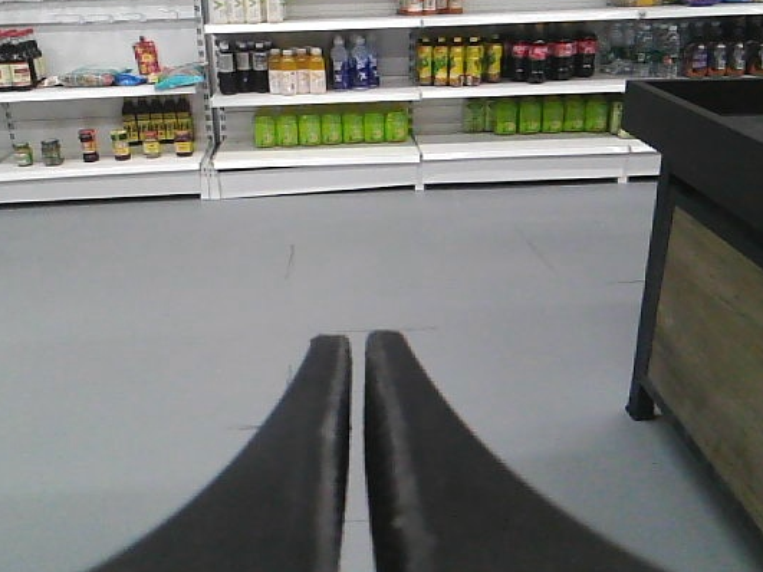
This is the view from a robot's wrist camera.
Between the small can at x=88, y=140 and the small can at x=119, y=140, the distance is 0.131 meters.
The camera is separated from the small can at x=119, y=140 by 3.032 meters.
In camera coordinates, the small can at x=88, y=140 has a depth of 3.028 meters.
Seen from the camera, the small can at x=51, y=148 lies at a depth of 3.041 meters.
